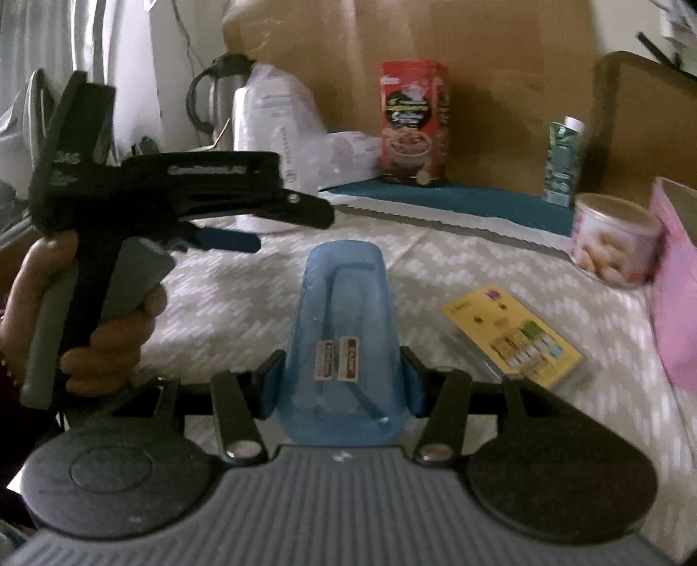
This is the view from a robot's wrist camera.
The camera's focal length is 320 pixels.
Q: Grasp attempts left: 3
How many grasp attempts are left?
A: 3 grasp attempts
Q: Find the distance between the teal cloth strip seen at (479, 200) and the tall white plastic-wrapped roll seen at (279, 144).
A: 25.4 centimeters
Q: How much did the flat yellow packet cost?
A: Can't tell from the photo.
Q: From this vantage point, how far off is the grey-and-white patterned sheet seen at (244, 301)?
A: 22.1 centimeters
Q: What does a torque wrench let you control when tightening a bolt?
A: How much torque is applied
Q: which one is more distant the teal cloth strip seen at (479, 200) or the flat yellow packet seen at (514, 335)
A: The teal cloth strip
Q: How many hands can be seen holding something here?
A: There is one hand in view.
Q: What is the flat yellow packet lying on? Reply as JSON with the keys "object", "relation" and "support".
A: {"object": "flat yellow packet", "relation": "on", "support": "patterned cloth"}
